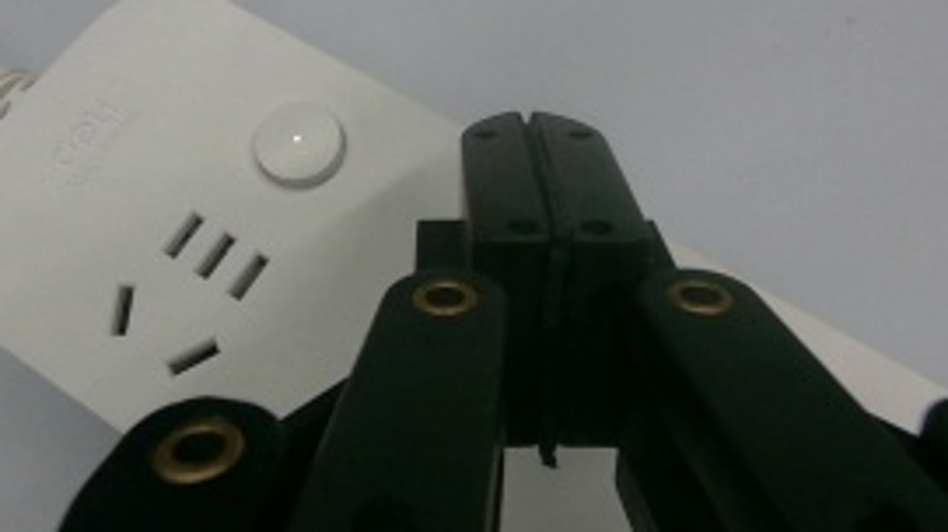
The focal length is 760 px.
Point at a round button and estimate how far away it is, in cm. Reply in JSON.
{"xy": [302, 145], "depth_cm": 12.4}
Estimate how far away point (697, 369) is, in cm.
6.6
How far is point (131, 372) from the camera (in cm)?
11.3
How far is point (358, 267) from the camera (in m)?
0.118
